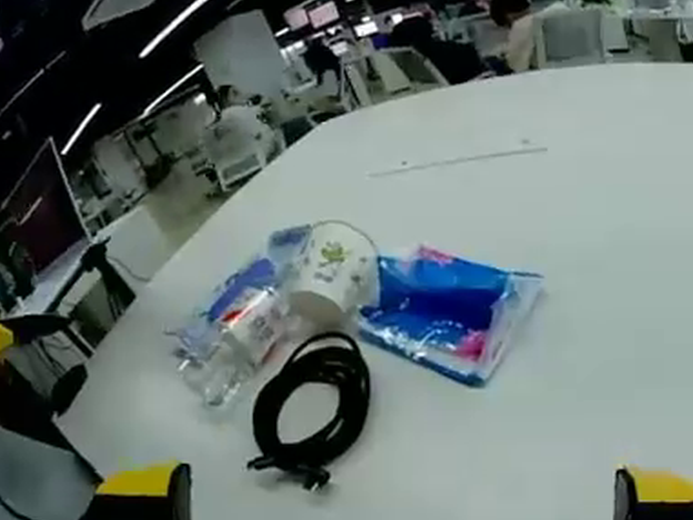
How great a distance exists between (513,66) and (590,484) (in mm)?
2189

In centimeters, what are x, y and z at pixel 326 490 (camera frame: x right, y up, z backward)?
(-1.7, -14.9, -21.9)

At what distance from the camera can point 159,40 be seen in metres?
4.304

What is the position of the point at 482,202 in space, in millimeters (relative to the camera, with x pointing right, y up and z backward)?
(156, 69, -422)

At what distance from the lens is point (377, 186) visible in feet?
1.935

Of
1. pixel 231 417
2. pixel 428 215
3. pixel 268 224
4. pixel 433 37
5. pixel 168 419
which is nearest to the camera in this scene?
pixel 231 417

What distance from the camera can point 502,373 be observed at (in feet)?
0.766

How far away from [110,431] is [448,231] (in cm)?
48.0

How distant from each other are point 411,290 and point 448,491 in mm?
162

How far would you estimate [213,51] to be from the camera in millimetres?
4980

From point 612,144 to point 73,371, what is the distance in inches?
37.00

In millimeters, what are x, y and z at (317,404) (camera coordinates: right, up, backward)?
(-25, -112, -284)

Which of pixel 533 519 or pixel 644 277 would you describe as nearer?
pixel 533 519

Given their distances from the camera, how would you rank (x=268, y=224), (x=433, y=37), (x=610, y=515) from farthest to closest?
(x=433, y=37), (x=268, y=224), (x=610, y=515)

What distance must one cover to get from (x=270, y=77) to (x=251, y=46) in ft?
2.025

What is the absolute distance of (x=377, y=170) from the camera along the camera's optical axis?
0.651m

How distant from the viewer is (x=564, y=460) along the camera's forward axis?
0.541ft

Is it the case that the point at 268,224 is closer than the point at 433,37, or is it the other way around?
the point at 268,224

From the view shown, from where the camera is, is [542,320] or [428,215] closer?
[542,320]

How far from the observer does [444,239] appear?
394mm

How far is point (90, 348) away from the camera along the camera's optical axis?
1461 millimetres

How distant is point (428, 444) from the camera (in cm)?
21.6

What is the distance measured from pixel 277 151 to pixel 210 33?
343.6 cm
